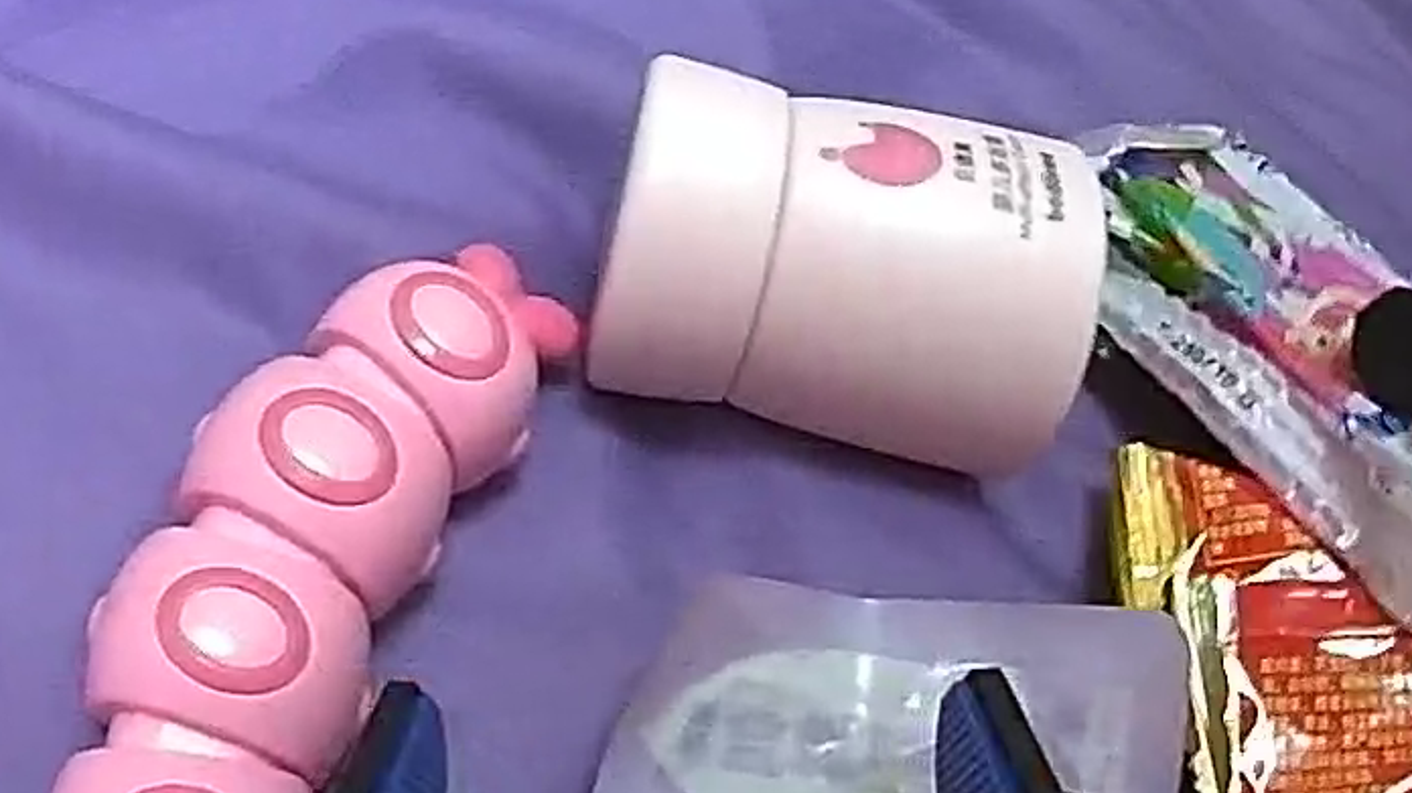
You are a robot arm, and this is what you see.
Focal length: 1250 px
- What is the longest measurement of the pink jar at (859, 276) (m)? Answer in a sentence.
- Measured end to end, the pink jar at (859, 276) is approximately 0.066 m.
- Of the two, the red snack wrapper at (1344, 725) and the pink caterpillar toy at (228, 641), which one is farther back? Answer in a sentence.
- Ranking the red snack wrapper at (1344, 725) and the pink caterpillar toy at (228, 641) by depth, the farther comes out as the red snack wrapper.
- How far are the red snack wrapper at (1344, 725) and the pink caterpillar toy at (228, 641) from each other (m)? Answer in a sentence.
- As the crow flies, the red snack wrapper at (1344, 725) to the pink caterpillar toy at (228, 641) is 0.146 m.
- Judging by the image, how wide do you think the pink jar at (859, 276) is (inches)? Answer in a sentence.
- Edge to edge, the pink jar at (859, 276) spans 1.8 in.
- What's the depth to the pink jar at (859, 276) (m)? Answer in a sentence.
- The pink jar at (859, 276) has a depth from the camera of 0.161 m.
